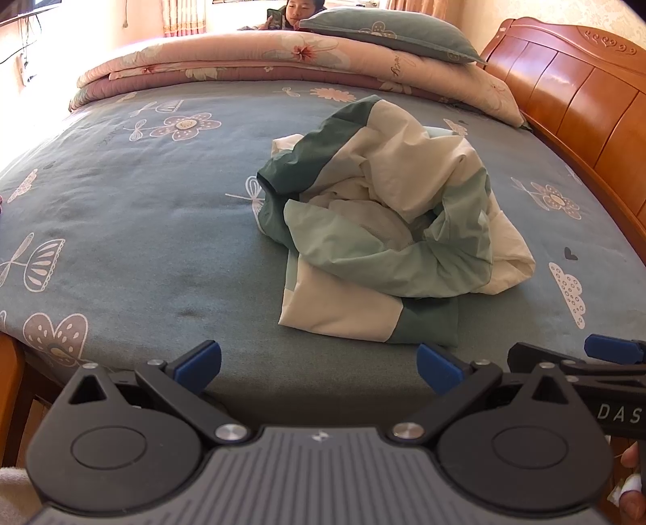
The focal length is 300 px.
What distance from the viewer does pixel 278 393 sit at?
0.264 m

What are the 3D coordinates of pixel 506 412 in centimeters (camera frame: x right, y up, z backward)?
(4.8, -3.6, -6.1)

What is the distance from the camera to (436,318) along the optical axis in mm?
297

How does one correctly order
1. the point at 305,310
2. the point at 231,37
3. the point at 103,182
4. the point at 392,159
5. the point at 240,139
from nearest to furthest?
the point at 392,159, the point at 305,310, the point at 103,182, the point at 240,139, the point at 231,37

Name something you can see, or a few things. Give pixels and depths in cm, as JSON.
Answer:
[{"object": "crumpled garment", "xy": [383, 225], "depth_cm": 30.8}, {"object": "bed", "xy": [140, 242], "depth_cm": 36.0}]

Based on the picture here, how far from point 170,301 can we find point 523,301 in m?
0.458

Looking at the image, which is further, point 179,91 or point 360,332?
point 179,91

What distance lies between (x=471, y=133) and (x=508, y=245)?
0.605 metres

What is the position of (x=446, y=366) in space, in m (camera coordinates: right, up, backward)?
(0.051, -0.037, -0.109)

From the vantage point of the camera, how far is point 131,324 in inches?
11.18

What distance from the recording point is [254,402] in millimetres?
260

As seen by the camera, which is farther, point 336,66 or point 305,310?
point 336,66

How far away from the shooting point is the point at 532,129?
0.964m

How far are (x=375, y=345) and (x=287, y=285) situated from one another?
114 millimetres

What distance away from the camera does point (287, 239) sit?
351mm

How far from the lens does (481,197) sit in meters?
0.242

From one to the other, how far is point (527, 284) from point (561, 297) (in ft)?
0.262

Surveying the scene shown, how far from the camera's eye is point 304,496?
42mm
